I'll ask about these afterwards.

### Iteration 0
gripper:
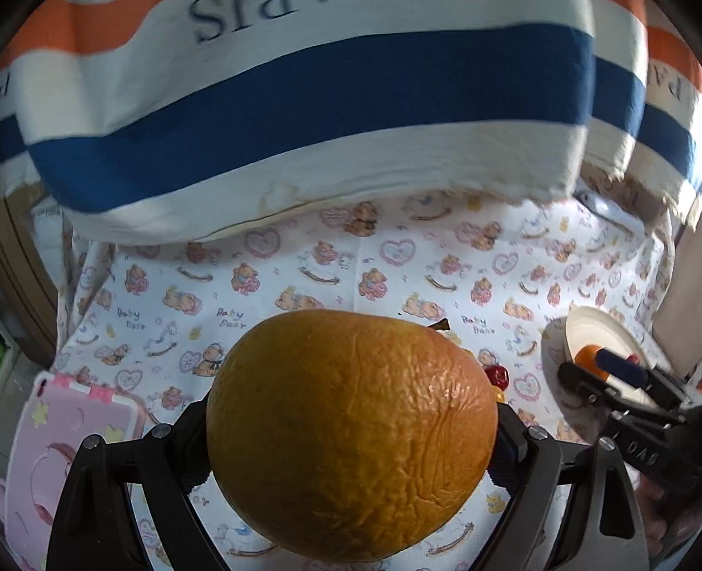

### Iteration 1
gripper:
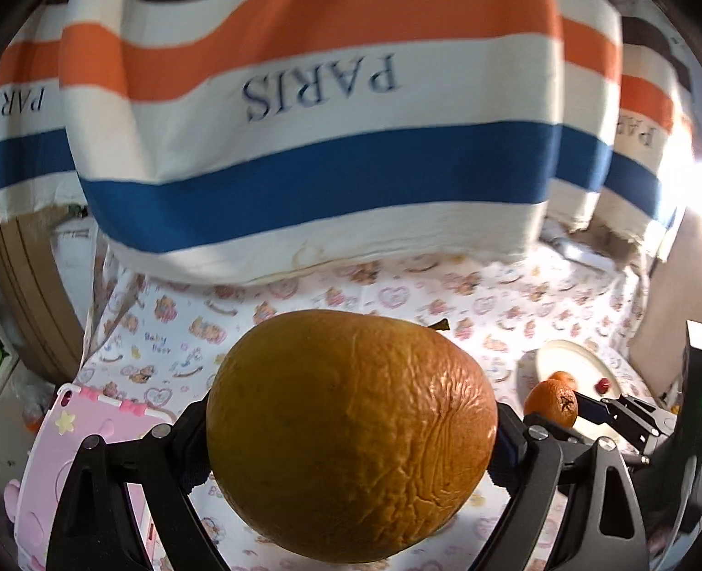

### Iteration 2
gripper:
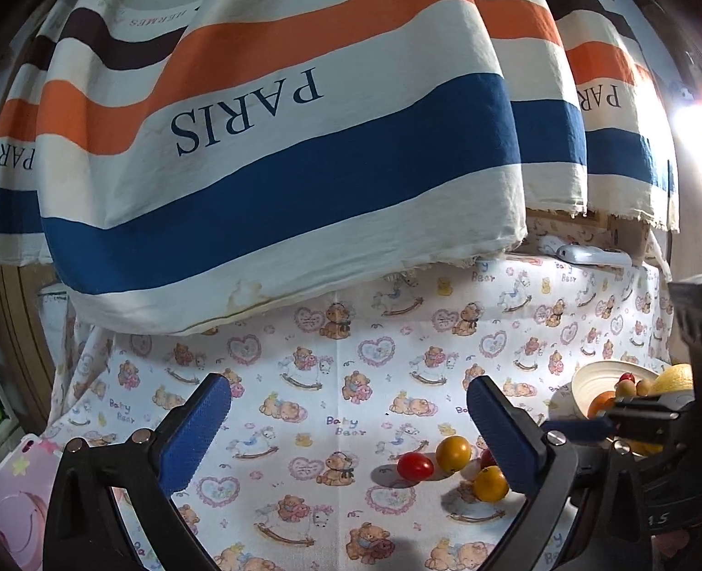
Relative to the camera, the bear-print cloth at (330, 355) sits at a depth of 10.5 inches.
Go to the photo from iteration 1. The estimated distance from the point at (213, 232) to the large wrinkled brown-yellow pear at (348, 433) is 8.1 inches.
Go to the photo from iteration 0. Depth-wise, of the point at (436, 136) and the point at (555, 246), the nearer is the point at (436, 136).
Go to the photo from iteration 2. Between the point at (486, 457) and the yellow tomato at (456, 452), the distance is 1.1 inches.
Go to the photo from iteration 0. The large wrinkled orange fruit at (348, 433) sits 2.2 inches from the camera.
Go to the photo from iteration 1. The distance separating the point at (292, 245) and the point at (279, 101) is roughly 4.6 inches.
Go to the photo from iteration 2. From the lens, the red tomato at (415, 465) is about 6.7 inches away.
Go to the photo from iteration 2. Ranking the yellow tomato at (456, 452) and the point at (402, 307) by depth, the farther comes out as the point at (402, 307).
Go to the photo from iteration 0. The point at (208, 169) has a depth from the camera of 6.1 inches.
